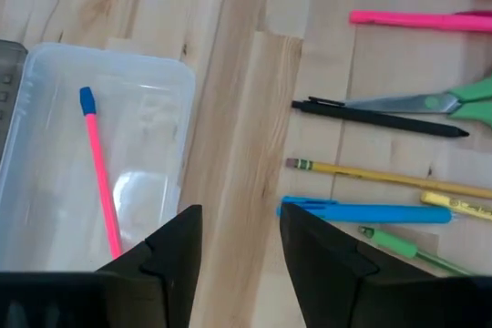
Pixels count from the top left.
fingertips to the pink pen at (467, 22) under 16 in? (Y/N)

Y

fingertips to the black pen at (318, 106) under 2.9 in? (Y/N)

N

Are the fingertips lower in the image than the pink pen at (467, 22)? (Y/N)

Y

